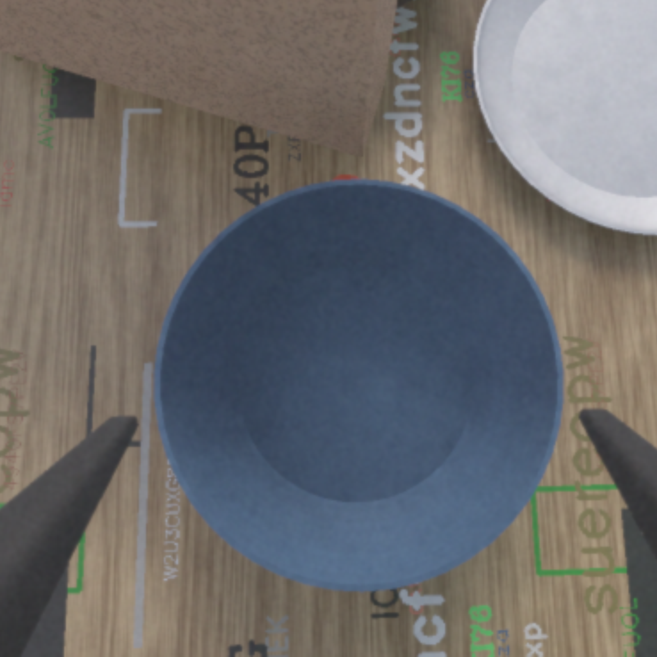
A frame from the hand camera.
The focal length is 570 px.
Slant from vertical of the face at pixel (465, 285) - 29°
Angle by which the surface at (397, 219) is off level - 74°
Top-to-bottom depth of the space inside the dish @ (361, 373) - 4.2 cm
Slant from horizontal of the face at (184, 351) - 78°
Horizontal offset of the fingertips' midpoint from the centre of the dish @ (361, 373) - 1.3 cm
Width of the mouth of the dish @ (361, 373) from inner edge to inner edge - 11.6 cm
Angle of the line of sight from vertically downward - 8°
